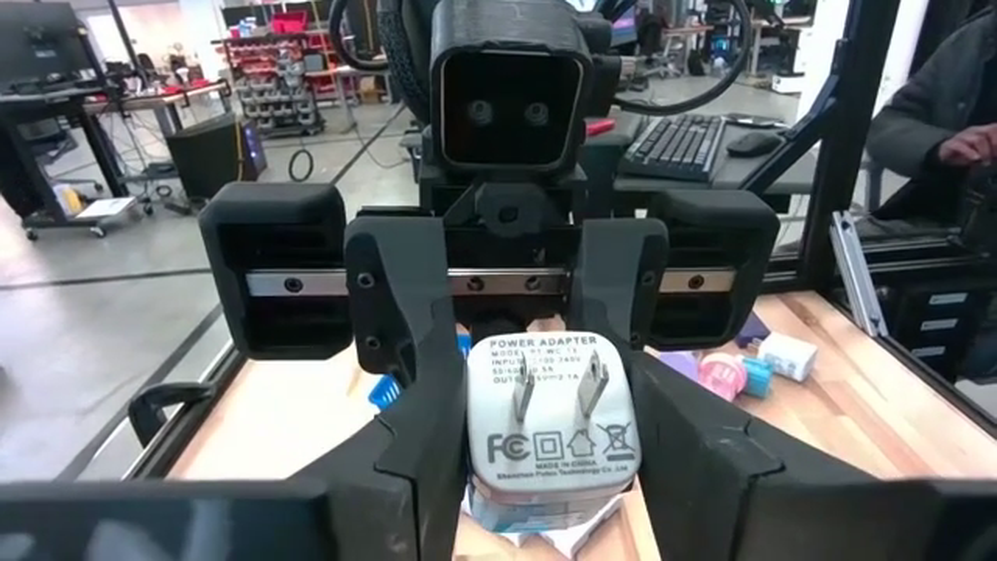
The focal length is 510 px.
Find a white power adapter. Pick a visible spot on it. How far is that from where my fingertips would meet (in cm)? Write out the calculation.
Where the fingertips would meet: at (549, 373), depth: about 11.0 cm
White power adapter: at (552, 423), depth: about 9.4 cm
Forward = object depth - fingertip depth = 9.4 - 11.0 = -1.6 cm
Right of the fingertips: about -0.1 cm
Down from the fingertips: about 0.7 cm
Total distance = sqrt(forward^2 + right^2 + down^2) = sqrt((-1.6)^2 + (-0.1)^2 + 0.7^2) = 1.7 cm
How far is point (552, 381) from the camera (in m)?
0.099
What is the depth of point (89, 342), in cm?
233.5
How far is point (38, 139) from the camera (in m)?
3.465
